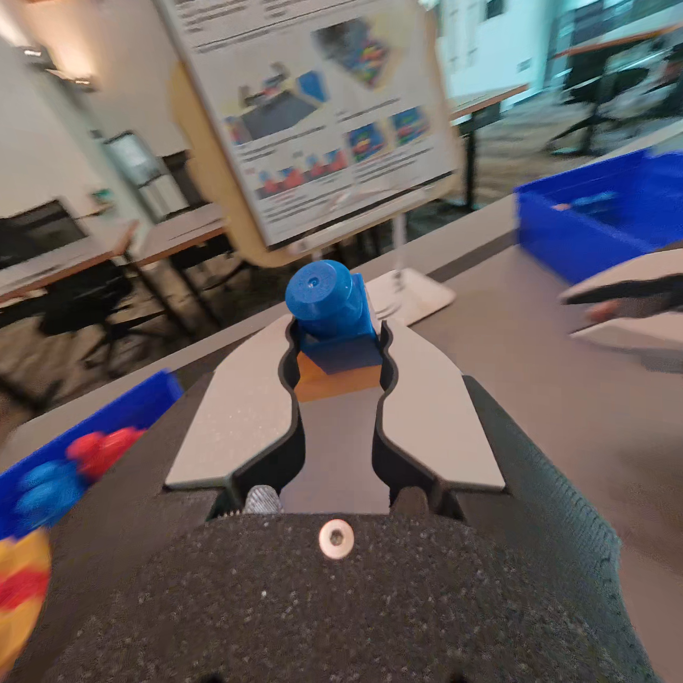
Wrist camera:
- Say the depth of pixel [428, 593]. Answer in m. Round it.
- 0.04m
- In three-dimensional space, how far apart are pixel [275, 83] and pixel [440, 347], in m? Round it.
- 0.38m
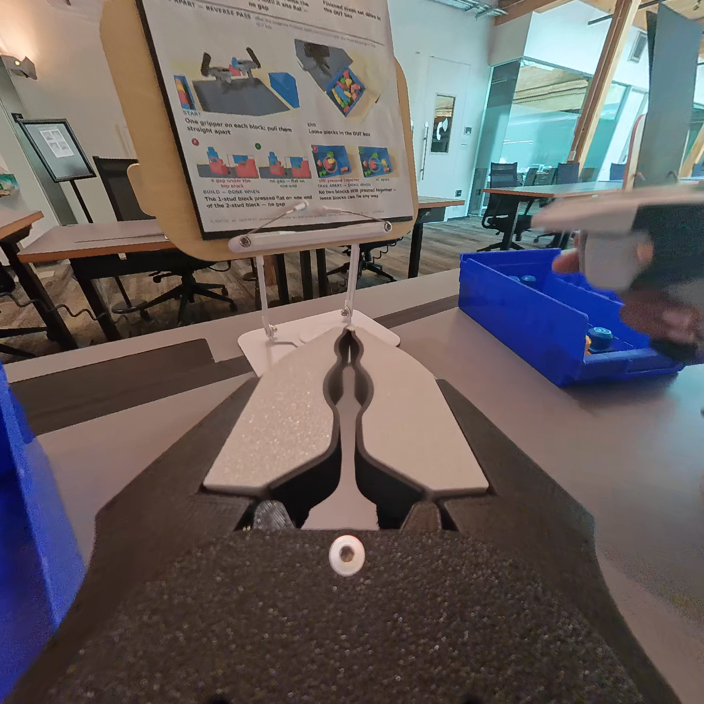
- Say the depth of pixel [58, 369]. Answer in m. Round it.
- 0.41m
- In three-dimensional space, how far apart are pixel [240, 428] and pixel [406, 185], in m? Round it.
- 0.44m
